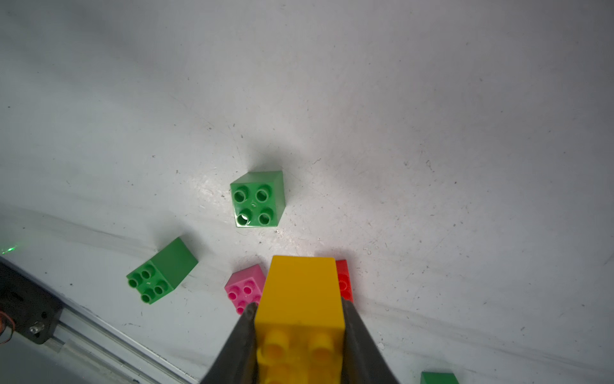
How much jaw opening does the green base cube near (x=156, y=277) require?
About 3.1 centimeters.
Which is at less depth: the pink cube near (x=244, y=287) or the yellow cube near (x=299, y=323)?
The yellow cube.
